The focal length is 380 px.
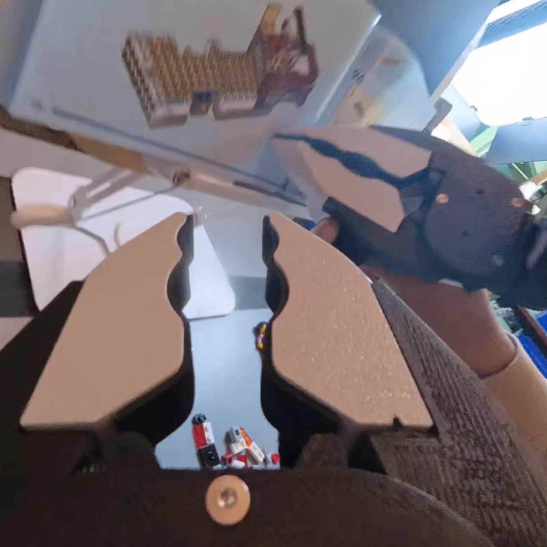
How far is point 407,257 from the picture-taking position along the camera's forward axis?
0.211 m

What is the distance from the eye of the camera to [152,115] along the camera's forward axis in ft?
0.519

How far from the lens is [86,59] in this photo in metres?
0.125

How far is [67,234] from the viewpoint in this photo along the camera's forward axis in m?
0.311

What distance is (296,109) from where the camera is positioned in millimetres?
223

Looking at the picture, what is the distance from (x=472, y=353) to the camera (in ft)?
0.868

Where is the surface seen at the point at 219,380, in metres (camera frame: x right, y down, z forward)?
(-0.054, 0.099, 0.364)

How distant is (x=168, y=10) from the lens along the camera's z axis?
5.12 inches

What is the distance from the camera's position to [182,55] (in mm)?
147

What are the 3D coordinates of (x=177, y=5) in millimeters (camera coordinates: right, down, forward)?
(-37, -103, 131)

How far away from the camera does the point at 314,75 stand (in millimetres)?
213

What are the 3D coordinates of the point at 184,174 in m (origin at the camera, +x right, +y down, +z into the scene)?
(-0.051, -0.057, 0.202)
